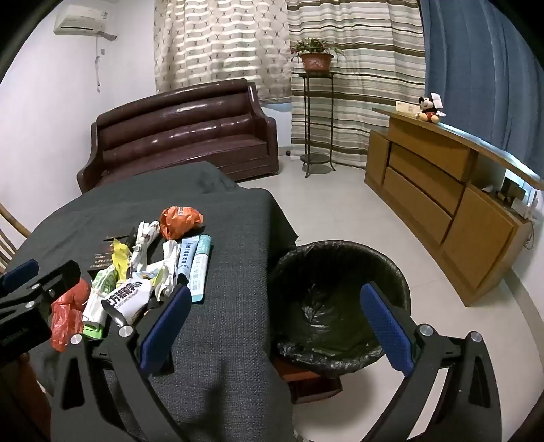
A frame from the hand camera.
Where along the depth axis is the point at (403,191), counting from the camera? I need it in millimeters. 1155
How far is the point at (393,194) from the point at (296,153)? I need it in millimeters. 1291
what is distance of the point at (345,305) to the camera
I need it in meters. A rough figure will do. 0.39
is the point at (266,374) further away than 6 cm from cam yes
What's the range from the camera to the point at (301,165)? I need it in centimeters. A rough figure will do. 209
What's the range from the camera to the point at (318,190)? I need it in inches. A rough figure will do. 65
